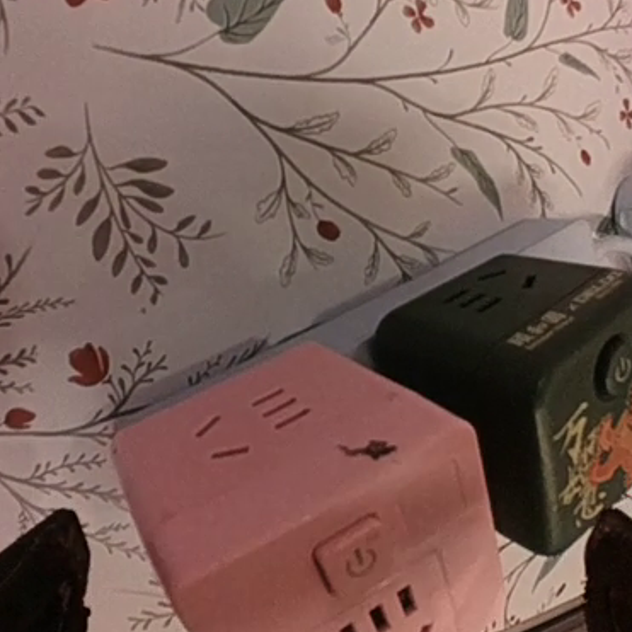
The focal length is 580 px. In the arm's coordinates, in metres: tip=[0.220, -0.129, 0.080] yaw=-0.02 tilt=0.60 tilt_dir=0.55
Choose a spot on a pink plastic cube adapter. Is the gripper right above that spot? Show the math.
Pink plastic cube adapter: at (309, 499)
Where the gripper would land: (337, 554)
Gap right in the image ~ -0.006 m
Gap up in the image ~ 0.014 m
Image right, in the arm's axes = (cos(yaw), sin(yaw)) = (cos(-0.02), sin(-0.02)) = (1.000, -0.020)
Image up, in the arm's axes = (-sin(yaw), cos(yaw)) = (0.020, 1.000)
Move = gap right * image right + gap up * image up = -0.006 * (1.000, -0.020) + 0.014 * (0.020, 1.000) = (-0.006, 0.014) m
New position = tip + move = (0.220, -0.129) + (-0.006, 0.014) = (0.214, -0.115) m
Length of the move = sqrt((-0.006)**2 + 0.014**2) = 0.015 m
Lined up (within 0.02 m)? 0.015 < 0.02, so yes
